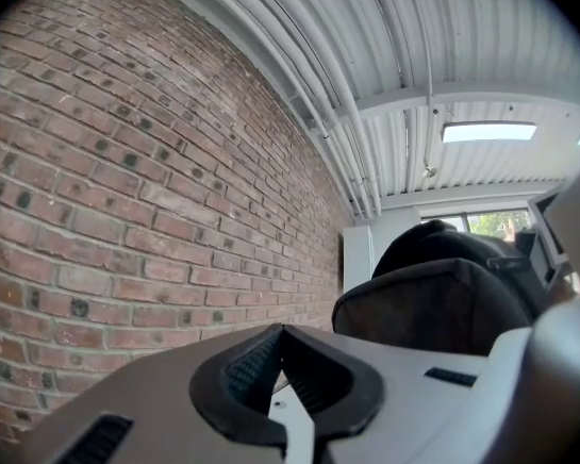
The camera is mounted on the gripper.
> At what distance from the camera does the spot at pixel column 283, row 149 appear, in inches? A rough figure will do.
36 inches.
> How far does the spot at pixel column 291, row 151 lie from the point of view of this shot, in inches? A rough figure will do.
40 inches.
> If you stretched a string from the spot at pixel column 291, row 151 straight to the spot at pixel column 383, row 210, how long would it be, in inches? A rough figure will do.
95 inches.
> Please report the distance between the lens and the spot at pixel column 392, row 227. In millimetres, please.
2545 millimetres.
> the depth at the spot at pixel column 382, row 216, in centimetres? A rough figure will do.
269 centimetres.
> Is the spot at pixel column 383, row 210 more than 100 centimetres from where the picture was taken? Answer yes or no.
Yes.
